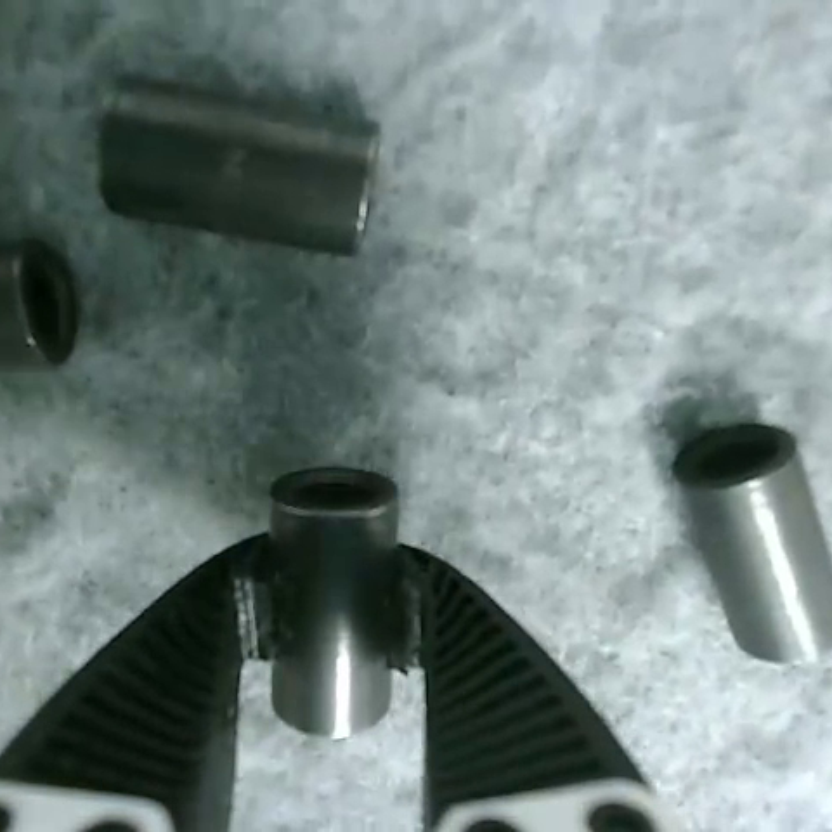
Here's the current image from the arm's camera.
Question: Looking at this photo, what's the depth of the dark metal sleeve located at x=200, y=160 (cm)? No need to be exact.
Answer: 10

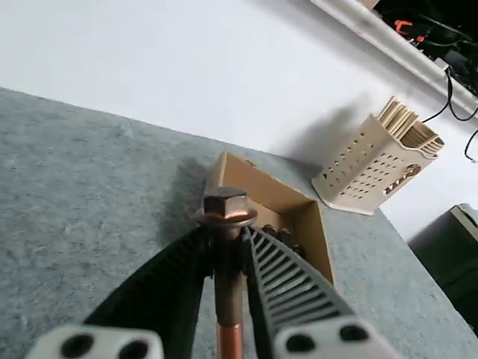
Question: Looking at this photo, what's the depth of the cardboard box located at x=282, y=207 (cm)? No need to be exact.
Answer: 48

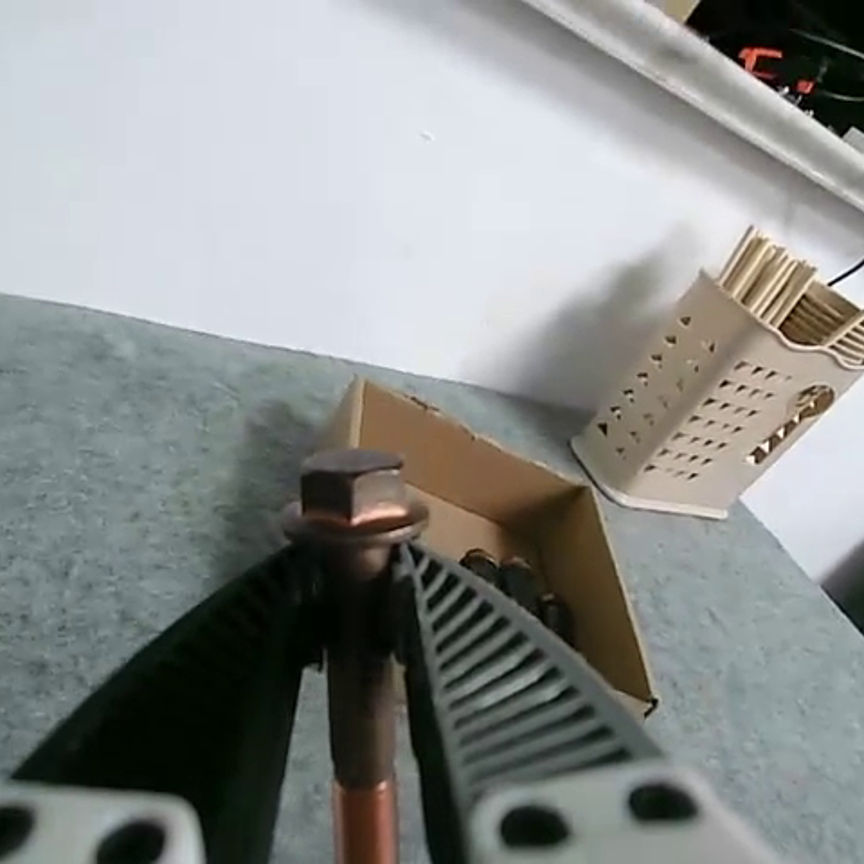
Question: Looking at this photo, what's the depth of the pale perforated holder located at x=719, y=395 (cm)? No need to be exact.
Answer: 53

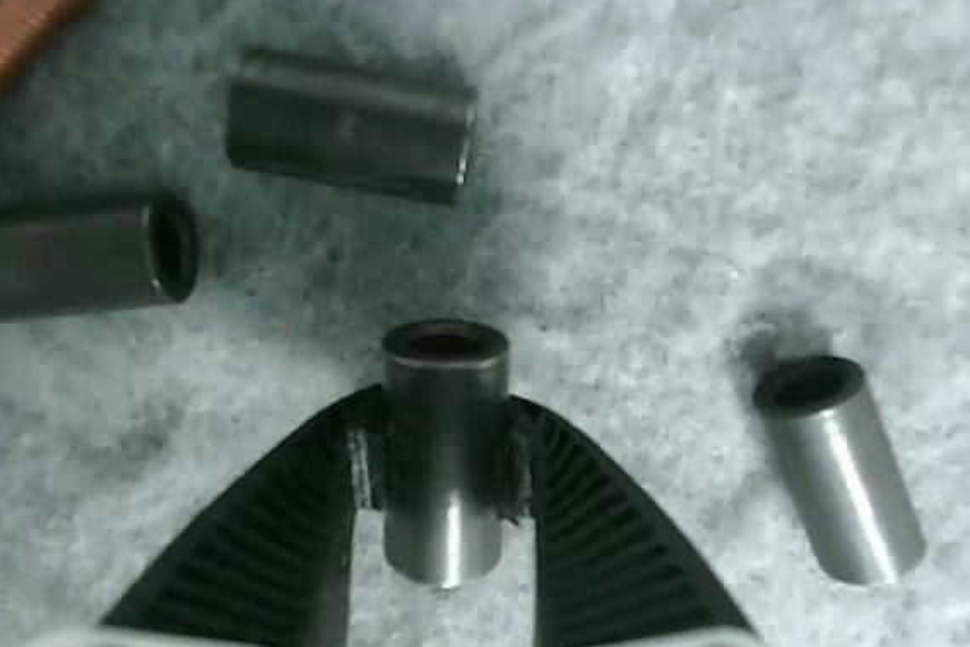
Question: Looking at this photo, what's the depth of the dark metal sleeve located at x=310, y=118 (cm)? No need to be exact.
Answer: 11

